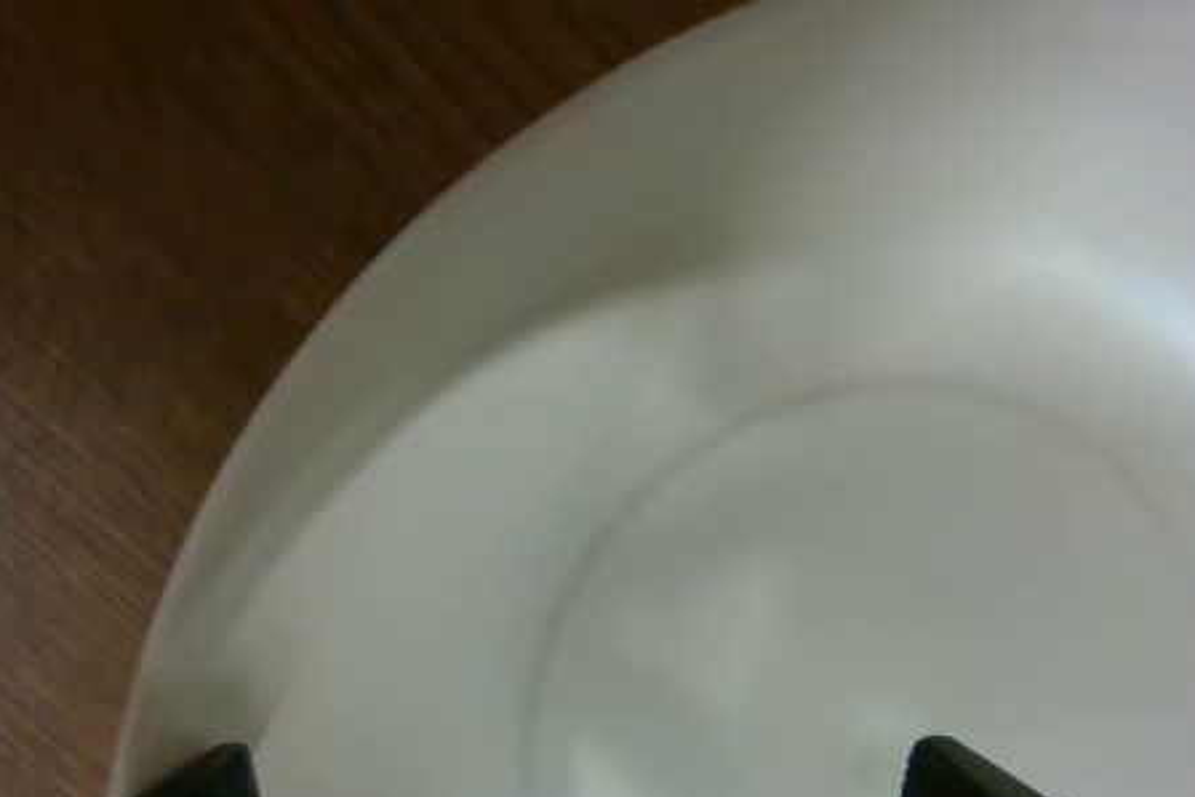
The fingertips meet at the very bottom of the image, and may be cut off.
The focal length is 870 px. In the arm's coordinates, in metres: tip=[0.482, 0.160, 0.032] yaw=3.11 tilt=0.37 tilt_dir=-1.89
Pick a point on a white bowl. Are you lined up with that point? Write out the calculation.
White bowl: pixel (860, 422)
Spot straight below the gripper: (560, 674)
Error right in the picture ≈ 0.046 m
Error up in the picture ≈ 0.039 m
Picture right, in the arm's axes = (cos(yaw), sin(yaw)) = (cos(3.11), sin(3.11)) = (-1.000, 0.032)
Picture up, in the arm's axes = (-sin(yaw), cos(yaw)) = (-0.032, -1.000)
Move = error right × picture right + error up × picture up = 0.046 × (-1.000, 0.032) + 0.039 × (-0.032, -1.000) = (-0.047, -0.038) m
Target = tip + move = (0.482, 0.160) + (-0.047, -0.038) = (0.435, 0.122) m
Distance to move = √((-0.047)² + (-0.038)²) = 0.060 m
Lined up (within 0.02 m)? 0.060 ≥ 0.02, so no
